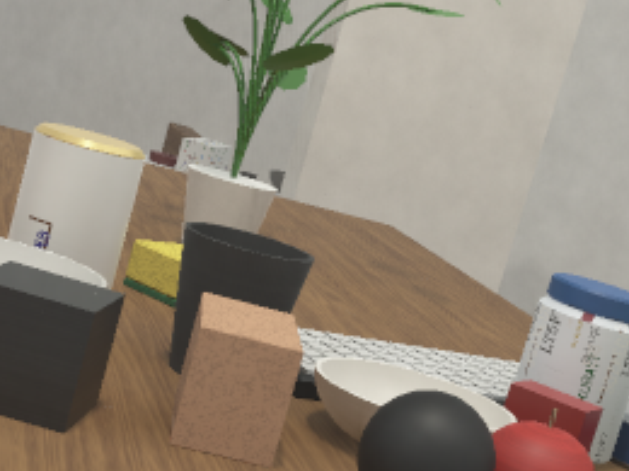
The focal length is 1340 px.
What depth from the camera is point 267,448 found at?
66.7cm

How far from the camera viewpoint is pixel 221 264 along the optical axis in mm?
779

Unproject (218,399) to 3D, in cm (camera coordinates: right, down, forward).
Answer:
(-4.7, 8.1, 66.2)

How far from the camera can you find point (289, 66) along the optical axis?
1073 mm

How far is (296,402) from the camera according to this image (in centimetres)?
81.4

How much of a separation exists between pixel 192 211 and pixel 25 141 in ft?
1.891

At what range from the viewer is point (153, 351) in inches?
33.17

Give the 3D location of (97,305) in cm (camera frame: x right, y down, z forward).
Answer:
(-10.3, 3.4, 64.7)

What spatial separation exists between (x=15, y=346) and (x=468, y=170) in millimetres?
1643

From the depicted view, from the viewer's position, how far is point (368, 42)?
214.5cm

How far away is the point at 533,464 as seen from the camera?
25.11 inches

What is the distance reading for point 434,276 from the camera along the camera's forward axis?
5.131 ft

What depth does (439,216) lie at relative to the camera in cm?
222.6

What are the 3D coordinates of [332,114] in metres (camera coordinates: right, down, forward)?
(0.029, -0.192, 2.153)
